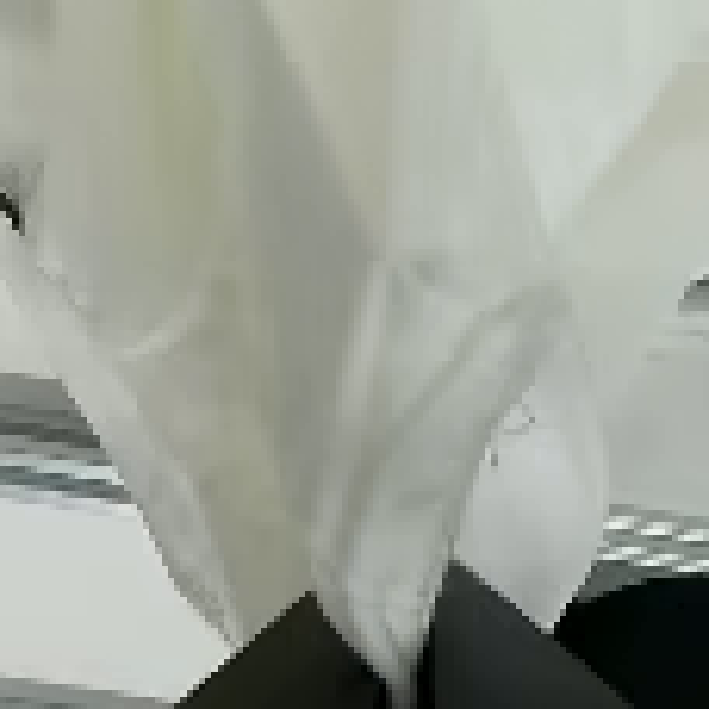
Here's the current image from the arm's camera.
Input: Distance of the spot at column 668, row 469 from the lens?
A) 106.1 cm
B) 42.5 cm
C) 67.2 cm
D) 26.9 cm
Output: B) 42.5 cm
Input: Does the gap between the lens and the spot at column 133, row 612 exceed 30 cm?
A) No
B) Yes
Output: B) Yes
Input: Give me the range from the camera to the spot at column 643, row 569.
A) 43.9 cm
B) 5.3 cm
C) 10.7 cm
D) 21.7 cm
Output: A) 43.9 cm
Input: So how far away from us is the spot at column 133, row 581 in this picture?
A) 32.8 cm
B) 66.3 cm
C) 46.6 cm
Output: C) 46.6 cm
